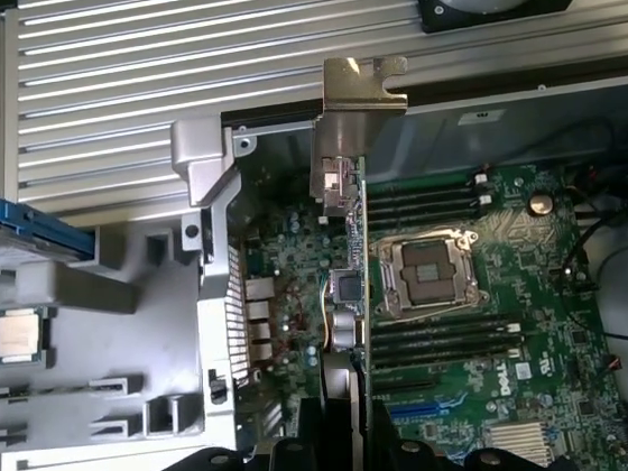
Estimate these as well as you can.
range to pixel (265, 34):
50 cm
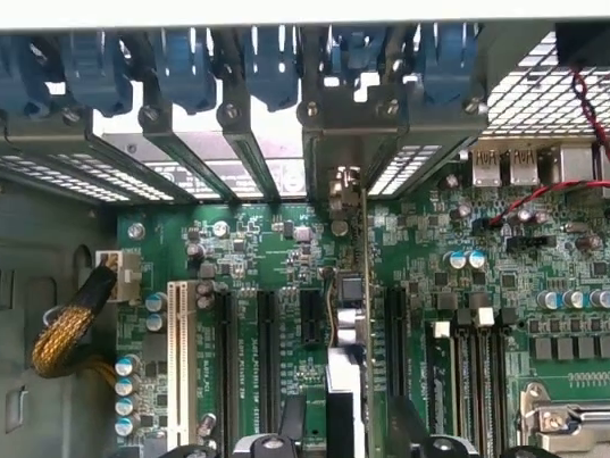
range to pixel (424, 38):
10 cm
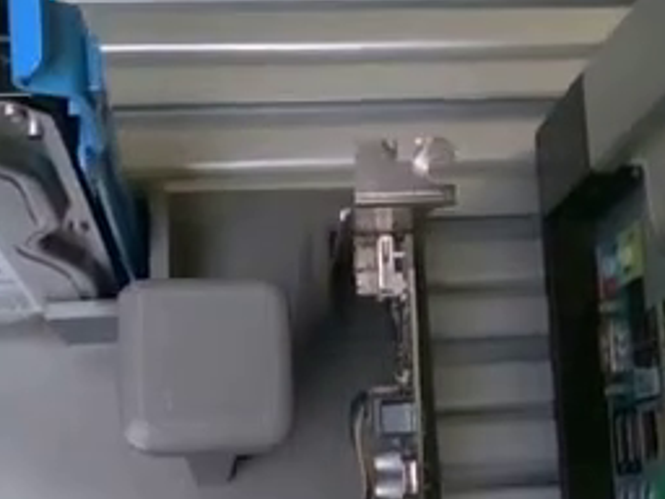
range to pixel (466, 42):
35 cm
